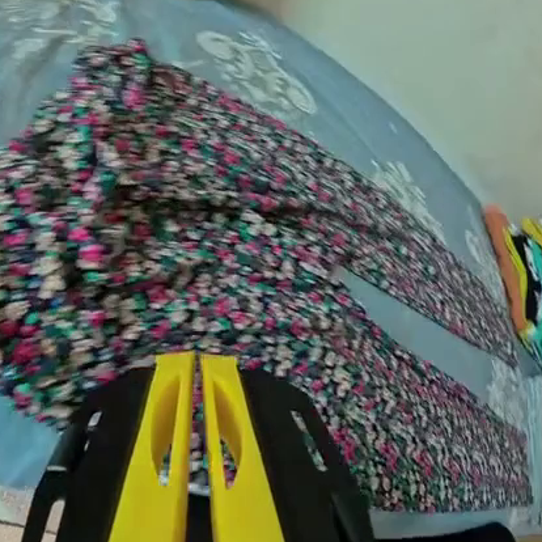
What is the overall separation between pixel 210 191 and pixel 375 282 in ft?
0.909

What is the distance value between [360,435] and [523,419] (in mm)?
702

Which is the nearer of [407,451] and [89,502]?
[89,502]

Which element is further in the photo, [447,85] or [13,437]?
[447,85]

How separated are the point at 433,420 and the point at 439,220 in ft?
1.728

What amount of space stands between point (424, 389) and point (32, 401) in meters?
0.506

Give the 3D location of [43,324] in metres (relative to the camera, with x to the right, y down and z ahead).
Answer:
(-0.156, 0.030, 0.221)

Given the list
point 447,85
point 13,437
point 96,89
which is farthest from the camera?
point 447,85

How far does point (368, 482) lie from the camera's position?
357 mm

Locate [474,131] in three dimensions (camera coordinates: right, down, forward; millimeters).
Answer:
(642, -463, 1076)

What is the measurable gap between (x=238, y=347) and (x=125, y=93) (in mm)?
303

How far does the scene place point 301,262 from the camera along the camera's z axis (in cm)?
43.1

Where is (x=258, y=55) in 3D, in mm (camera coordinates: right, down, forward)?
(-7, -433, 698)

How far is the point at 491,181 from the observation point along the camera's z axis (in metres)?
1.207

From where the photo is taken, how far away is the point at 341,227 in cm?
54.6

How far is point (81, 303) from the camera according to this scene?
24.8cm

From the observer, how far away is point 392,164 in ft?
2.703

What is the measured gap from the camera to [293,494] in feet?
0.230

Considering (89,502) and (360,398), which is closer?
(89,502)

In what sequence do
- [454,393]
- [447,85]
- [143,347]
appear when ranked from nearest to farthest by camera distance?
[143,347] → [454,393] → [447,85]

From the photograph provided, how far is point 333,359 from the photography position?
0.408m

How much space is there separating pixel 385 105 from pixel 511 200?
631 mm

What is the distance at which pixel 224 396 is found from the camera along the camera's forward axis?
0.100 m
